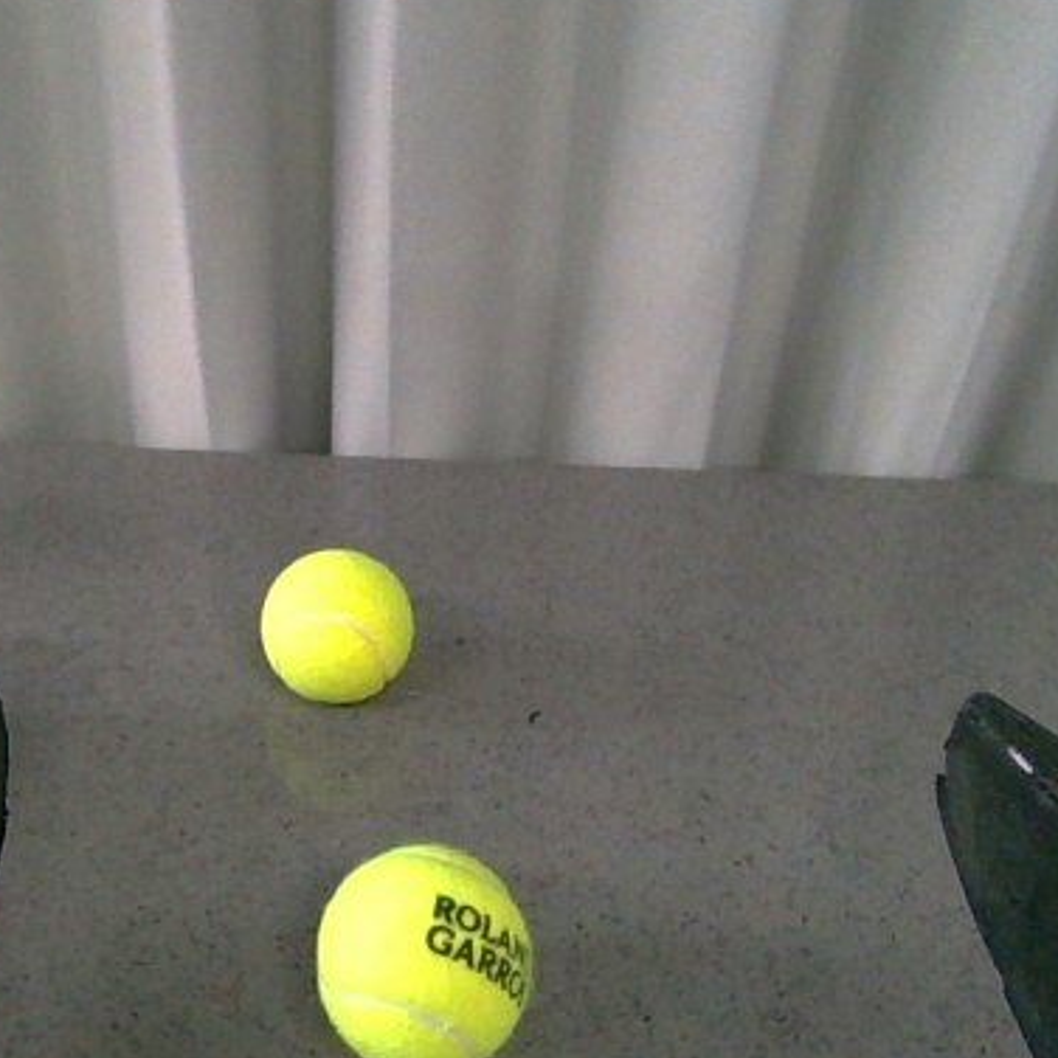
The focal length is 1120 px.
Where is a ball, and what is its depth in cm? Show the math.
Pixel: (423, 929)
Edges: (328, 1009), (519, 913)
Apparent size = sqrt((519 - 328)^2 + (1009 - 913)^2) = 214 px
True size ≈ 6.5 cm
Depth = focal length * true size / apparent size = 1120 * 6.5 / 214 = 34.0 cm
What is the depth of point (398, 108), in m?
0.586
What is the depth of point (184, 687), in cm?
51.8
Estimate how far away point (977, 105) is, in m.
0.595
